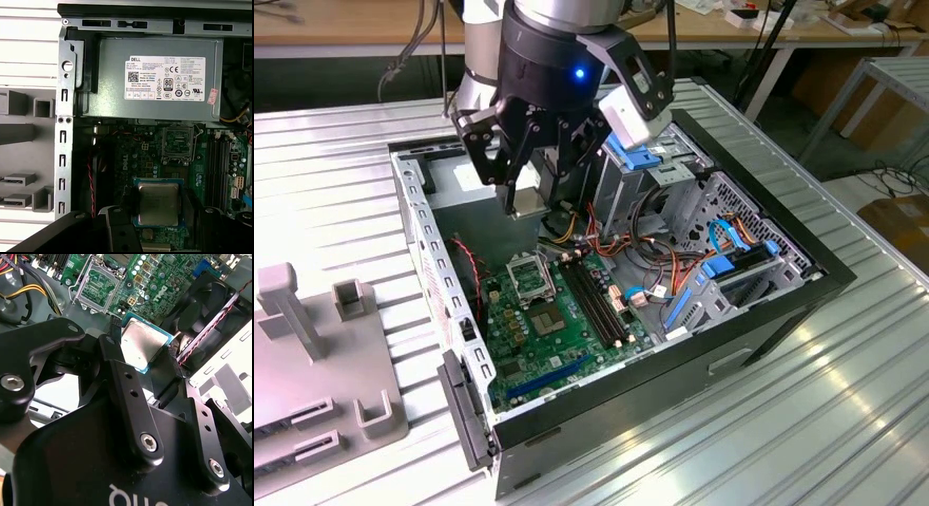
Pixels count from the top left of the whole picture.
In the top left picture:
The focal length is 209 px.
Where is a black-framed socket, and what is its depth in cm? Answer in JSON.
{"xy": [178, 143], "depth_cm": 34.4}
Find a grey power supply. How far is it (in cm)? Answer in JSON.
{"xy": [157, 75], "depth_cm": 20.2}
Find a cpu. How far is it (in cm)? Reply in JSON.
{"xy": [157, 204], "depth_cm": 15.8}
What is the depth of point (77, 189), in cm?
20.1
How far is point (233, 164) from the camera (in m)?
0.334
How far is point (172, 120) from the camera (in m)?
0.208
